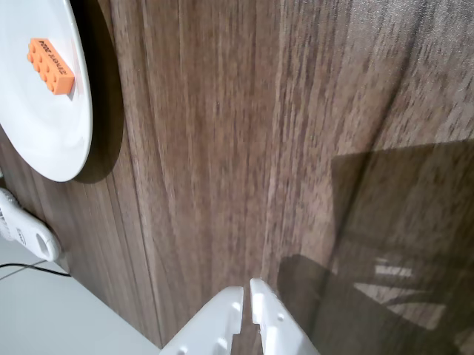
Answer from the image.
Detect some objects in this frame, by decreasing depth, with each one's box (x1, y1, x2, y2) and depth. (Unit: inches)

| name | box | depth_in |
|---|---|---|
| white plastic device | [0, 189, 61, 261] | 14.9 |
| white plate | [0, 0, 93, 182] | 9.1 |
| orange toy brick | [27, 38, 74, 95] | 6.7 |

